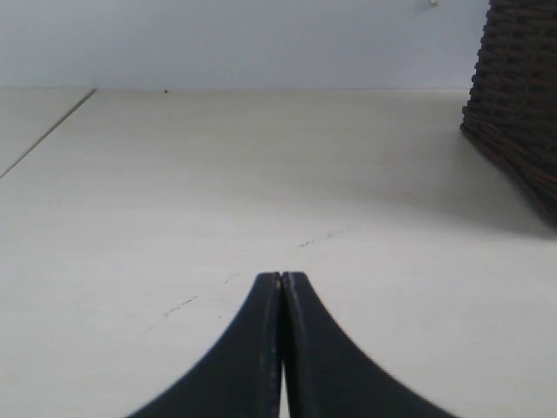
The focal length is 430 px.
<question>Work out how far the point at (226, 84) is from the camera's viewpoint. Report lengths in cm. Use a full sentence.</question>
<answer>Relative to the camera, the point at (226, 84) sits at a depth of 66.3 cm.</answer>
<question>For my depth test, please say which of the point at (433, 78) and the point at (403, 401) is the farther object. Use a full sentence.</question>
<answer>Of the point at (433, 78) and the point at (403, 401), the more distant from the viewpoint is the point at (433, 78).</answer>
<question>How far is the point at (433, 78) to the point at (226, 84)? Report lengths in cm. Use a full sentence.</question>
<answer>Taking depth into account, the point at (433, 78) and the point at (226, 84) are 31.3 cm apart.</answer>
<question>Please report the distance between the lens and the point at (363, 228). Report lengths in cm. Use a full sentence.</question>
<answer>Seen from the camera, the point at (363, 228) lies at a depth of 39.1 cm.</answer>
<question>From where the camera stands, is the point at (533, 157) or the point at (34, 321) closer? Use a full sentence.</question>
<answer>Of the point at (533, 157) and the point at (34, 321), the one in front from the camera's view is the point at (34, 321).</answer>
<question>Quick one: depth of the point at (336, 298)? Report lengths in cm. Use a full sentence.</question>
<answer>From the viewpoint of this photo, the point at (336, 298) is 32.6 cm away.</answer>
